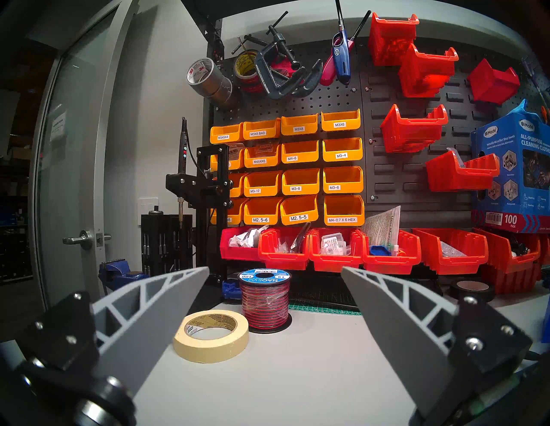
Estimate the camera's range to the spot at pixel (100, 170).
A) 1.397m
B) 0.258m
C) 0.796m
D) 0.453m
C) 0.796m

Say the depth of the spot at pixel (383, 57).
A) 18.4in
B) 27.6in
A) 18.4in

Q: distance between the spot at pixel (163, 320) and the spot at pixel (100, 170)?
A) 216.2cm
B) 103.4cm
B) 103.4cm

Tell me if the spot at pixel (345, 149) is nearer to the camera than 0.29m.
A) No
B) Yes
A) No

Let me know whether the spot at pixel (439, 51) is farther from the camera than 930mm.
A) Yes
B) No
B) No

